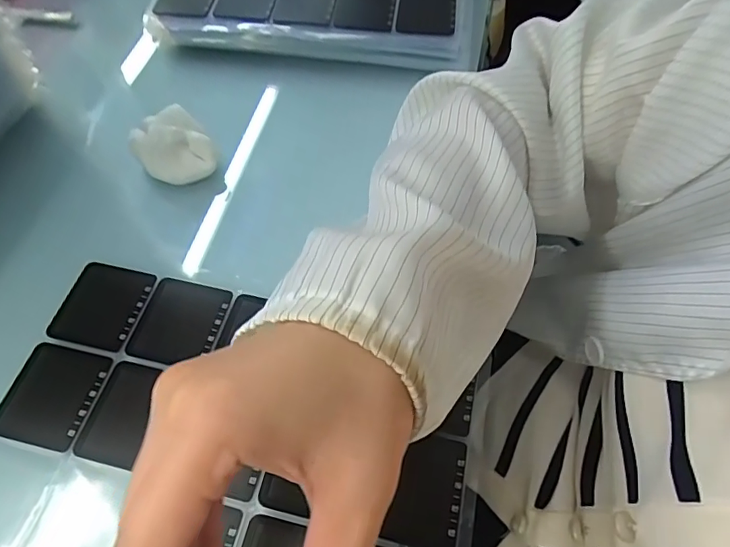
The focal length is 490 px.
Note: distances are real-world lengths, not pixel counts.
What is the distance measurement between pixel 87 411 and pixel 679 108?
34.6 cm

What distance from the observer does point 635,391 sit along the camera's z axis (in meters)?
0.265

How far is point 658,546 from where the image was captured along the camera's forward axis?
0.229 m

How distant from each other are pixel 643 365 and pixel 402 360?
0.561ft

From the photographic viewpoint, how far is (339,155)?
0.555 meters

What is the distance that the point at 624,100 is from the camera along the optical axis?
250mm

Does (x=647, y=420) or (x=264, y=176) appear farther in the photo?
(x=264, y=176)

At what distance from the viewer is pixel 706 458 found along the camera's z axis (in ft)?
0.727

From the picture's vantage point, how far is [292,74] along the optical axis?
1.475 ft

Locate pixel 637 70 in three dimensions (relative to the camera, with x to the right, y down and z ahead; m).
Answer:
(0.132, -0.098, 0.239)

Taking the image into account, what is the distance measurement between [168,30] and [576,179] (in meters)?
0.367

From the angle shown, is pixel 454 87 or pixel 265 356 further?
pixel 454 87

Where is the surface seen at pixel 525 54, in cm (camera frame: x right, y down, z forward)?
(10.0, -13.7, 30.8)

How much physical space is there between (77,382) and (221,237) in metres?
0.385

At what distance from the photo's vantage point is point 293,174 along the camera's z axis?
585 millimetres

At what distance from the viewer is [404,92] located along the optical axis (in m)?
0.448

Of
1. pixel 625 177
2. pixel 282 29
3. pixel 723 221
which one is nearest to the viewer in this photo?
pixel 723 221

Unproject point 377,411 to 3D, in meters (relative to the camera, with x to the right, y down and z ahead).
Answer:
(0.004, 0.041, 0.148)

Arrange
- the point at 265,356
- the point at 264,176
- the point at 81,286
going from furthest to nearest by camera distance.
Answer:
the point at 264,176
the point at 81,286
the point at 265,356

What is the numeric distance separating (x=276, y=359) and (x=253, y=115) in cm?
42.1

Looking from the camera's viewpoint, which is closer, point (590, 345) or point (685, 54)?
point (685, 54)

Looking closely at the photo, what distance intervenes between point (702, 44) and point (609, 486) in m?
0.228

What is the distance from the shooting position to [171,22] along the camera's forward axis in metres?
0.433
